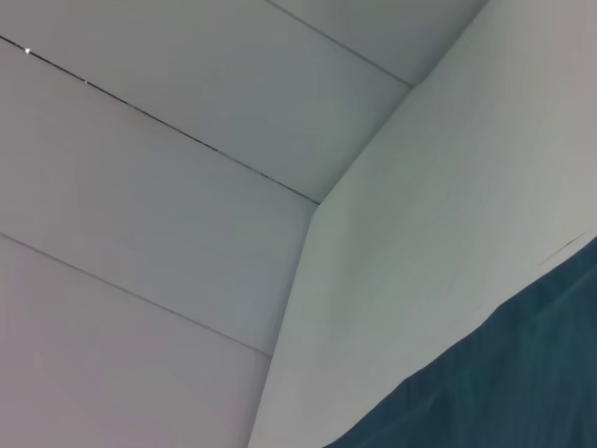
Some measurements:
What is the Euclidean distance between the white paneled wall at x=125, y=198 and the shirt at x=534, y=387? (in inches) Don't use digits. Thirty-eight inches.
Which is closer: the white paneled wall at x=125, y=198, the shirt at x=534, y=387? The shirt.
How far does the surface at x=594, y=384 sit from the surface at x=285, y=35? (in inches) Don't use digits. Thirty-five inches.
